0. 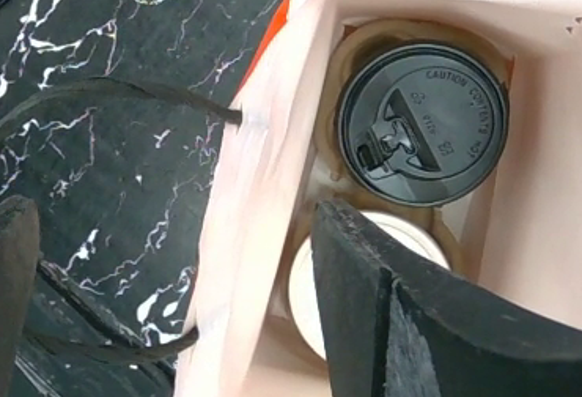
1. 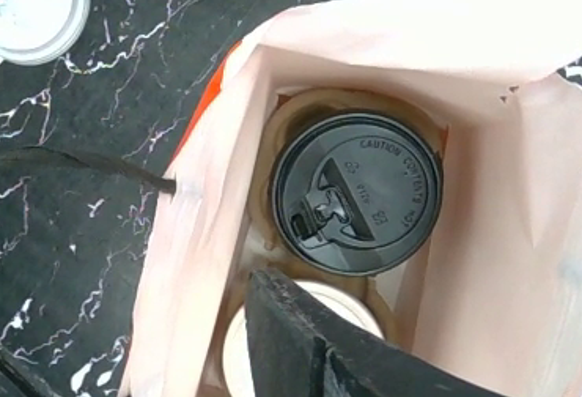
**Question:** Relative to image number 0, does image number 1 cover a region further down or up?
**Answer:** Up

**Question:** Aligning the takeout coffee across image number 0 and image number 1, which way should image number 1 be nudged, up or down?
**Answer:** Up

